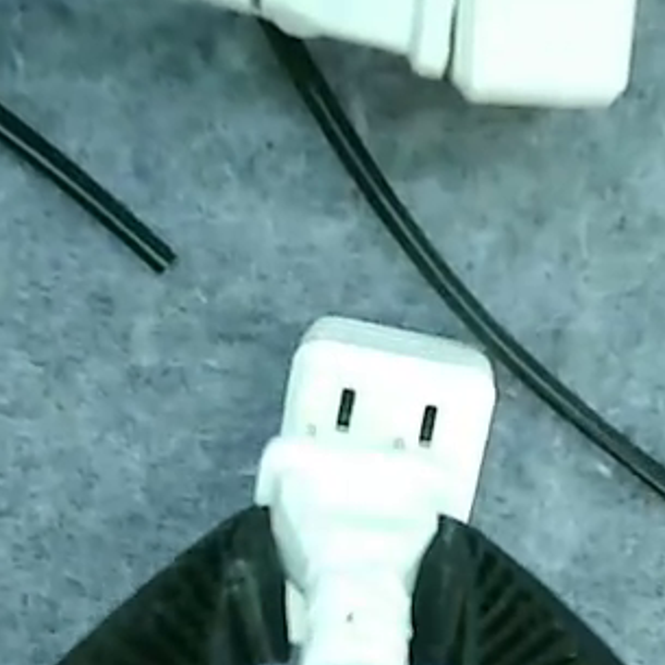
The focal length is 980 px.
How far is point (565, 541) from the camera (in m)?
0.159
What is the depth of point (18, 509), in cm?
16.2
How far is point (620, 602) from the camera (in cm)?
16.2
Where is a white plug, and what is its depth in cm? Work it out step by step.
Location: (376, 456)
Opposite edges: (256, 489), (434, 533)
Size in the image = √((434 - 256)² + (533 - 489)²) = 183 px
Real size ≈ 2.5 cm
Depth = focal length × real size / size in the image = 980 × 2.5 / 183 = 13.4 cm
